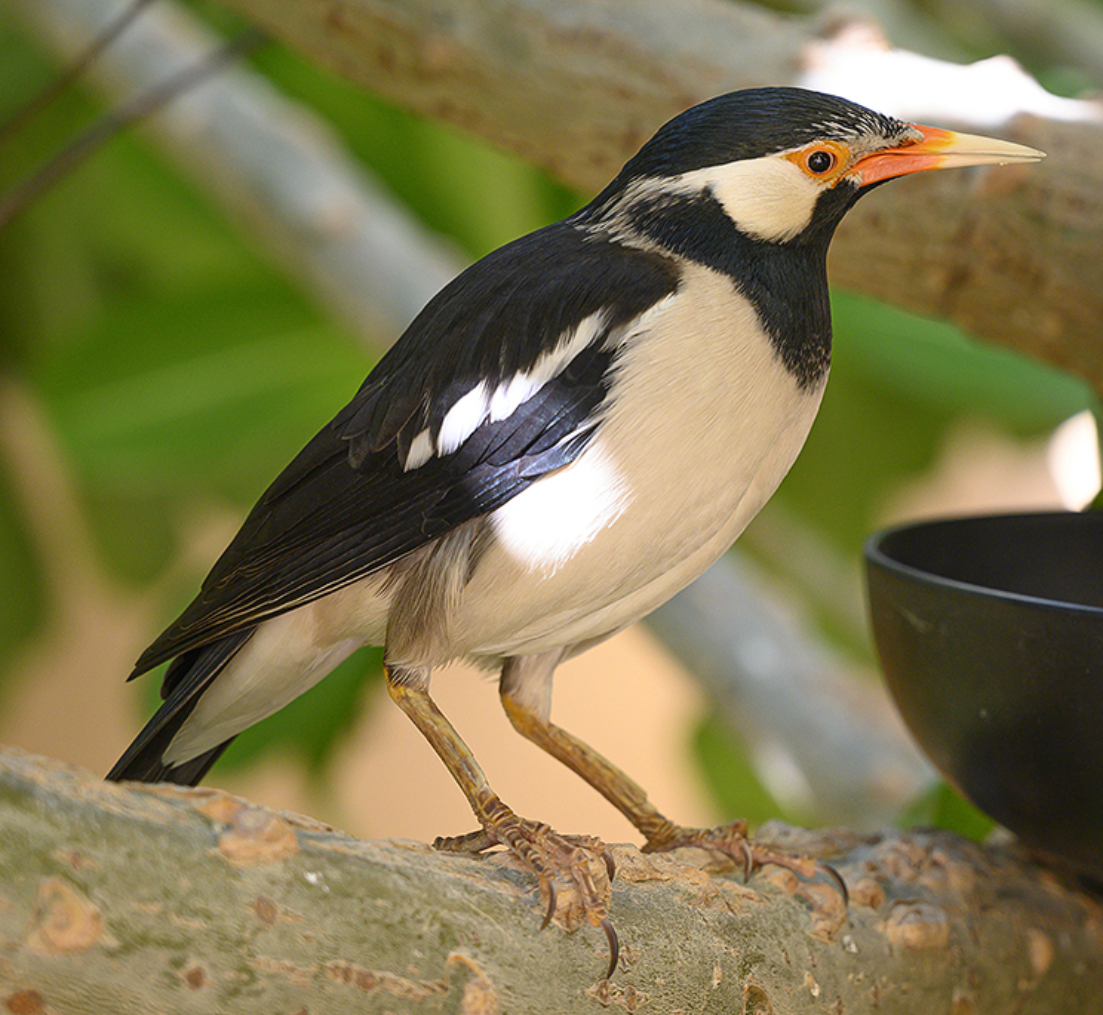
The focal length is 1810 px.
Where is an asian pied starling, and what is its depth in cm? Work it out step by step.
Pixel: (553, 458)
Edge pixels: (197, 777), (872, 117)
Size in the image = √((872 − 197)² + (777 − 117)²) = 944 px
True size ≈ 17.7 cm
Distance from the camera = focal length × true size ÷ size in the image = 1810 × 17.7 ÷ 944 = 33.9 cm
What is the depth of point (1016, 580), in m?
0.43
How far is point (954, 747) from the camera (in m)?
0.37
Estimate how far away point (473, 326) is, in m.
0.34
